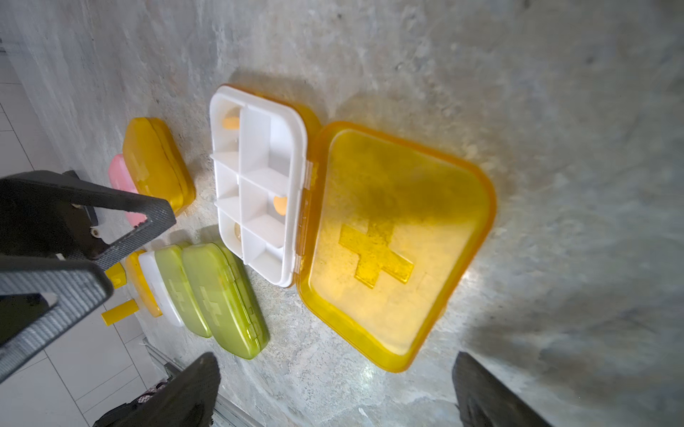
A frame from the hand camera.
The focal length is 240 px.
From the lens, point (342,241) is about five inches away.
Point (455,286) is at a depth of four inches.
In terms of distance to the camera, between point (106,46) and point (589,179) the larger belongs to point (106,46).
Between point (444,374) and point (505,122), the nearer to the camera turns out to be point (505,122).
